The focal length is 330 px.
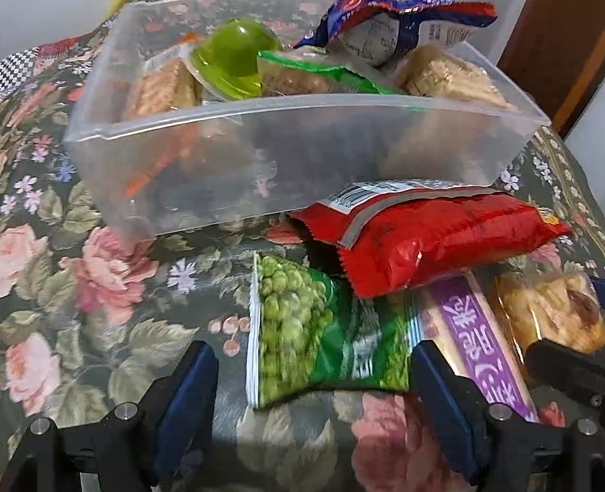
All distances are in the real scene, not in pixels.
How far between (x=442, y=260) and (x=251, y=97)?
12.9 centimetres

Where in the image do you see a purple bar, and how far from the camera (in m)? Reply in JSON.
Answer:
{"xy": [484, 342], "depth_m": 0.114}

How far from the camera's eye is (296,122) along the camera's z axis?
4.56 inches

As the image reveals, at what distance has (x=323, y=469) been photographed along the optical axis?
98 millimetres

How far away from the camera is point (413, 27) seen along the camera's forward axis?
12.6 centimetres

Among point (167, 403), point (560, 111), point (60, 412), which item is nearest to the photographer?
point (167, 403)

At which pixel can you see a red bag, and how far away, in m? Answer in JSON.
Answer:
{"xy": [436, 241], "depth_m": 0.098}

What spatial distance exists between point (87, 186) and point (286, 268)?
0.279 feet

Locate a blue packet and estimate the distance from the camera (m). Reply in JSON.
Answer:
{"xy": [399, 17], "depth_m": 0.121}

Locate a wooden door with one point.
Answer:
[580,7]

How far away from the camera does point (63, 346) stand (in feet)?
0.36

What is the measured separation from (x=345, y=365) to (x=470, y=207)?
7.7cm

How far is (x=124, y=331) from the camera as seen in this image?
124mm

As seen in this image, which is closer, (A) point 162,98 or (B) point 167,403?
(B) point 167,403

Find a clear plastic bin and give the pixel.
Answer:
(292, 150)

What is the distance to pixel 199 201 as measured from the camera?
14.0 centimetres

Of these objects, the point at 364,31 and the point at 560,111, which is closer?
the point at 364,31

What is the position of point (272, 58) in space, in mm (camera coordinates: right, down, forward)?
(-13, -81, 124)

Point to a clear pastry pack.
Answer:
(553, 310)

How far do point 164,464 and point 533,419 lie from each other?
0.13 meters

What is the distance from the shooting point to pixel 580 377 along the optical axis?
0.259 ft

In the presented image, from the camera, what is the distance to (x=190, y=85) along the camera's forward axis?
144 mm

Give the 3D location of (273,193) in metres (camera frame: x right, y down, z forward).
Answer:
(-0.014, -0.025, 0.153)
